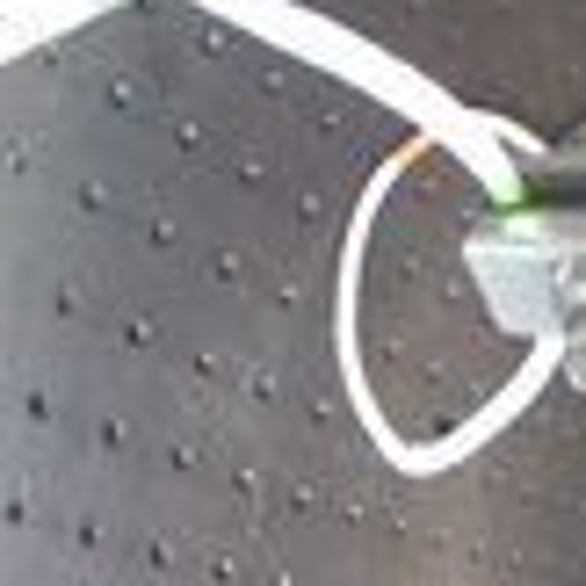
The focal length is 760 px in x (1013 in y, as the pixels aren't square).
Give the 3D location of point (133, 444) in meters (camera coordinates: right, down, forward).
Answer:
(-0.050, 0.036, 0.236)

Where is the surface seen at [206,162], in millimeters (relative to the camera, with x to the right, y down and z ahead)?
(-28, -31, 243)

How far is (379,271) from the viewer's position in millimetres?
285

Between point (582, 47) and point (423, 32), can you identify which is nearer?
point (423, 32)

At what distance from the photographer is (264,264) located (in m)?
0.257

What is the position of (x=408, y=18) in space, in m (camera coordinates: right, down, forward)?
(0.045, -0.080, 0.285)

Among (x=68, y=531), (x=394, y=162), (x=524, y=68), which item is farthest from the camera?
(x=524, y=68)

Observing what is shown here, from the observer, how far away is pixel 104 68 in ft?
0.731

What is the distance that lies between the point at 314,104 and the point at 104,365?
0.328ft

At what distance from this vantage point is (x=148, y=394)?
237mm

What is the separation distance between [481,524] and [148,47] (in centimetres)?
20.8

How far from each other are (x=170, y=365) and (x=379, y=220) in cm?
9.2

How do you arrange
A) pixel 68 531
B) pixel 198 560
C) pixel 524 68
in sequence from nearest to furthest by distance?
pixel 68 531, pixel 198 560, pixel 524 68

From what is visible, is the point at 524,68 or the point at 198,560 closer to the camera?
the point at 198,560

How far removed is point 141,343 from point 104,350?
0.012m

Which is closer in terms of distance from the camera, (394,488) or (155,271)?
(155,271)

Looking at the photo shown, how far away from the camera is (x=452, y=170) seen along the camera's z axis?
302 mm

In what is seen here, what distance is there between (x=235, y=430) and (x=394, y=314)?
74 mm

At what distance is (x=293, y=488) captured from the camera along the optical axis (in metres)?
0.269

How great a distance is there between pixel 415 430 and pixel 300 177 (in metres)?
0.093

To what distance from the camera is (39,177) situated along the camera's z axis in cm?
21.4

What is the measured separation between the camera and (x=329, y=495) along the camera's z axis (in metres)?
0.277

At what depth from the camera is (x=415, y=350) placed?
11.69 inches
